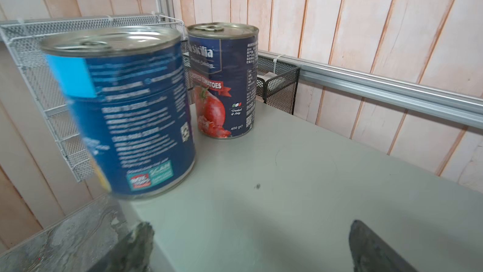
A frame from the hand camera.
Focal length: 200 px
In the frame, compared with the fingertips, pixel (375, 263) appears lower.
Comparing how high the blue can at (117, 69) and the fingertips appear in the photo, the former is higher.
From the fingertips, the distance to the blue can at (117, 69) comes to 10.8 cm.
